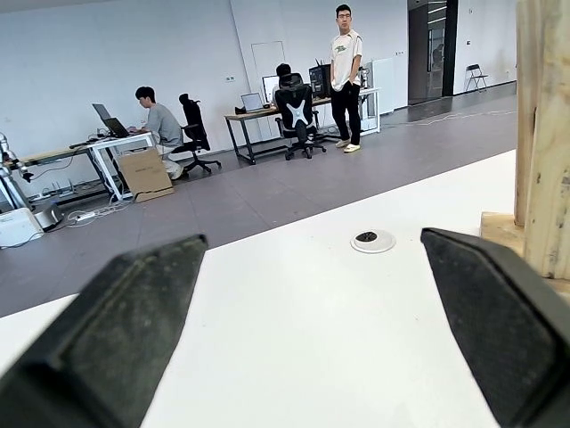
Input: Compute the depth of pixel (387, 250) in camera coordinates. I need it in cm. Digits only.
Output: 34.8
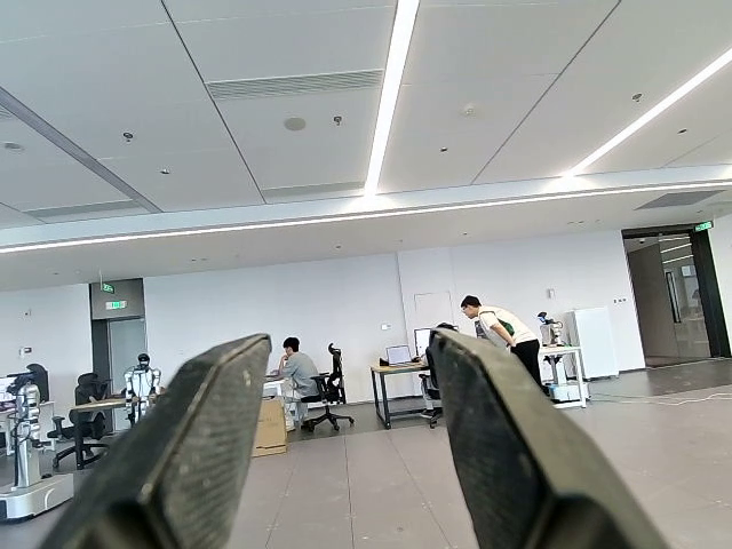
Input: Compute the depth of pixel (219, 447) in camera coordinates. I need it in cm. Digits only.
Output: 6.8
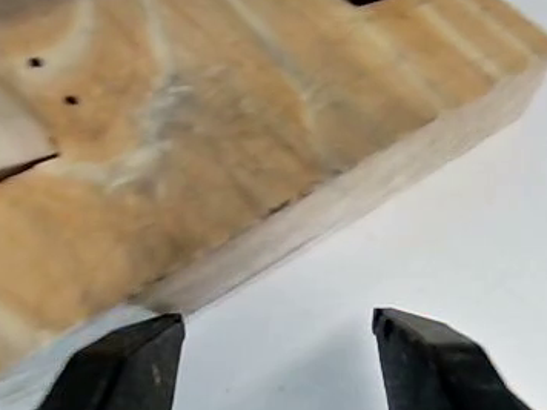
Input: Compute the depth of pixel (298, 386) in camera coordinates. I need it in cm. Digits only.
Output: 11.2
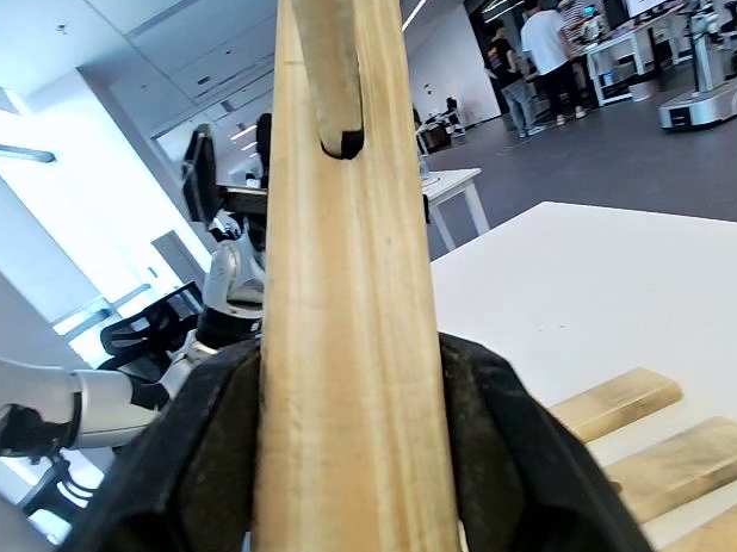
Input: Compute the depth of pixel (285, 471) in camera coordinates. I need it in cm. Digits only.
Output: 6.7
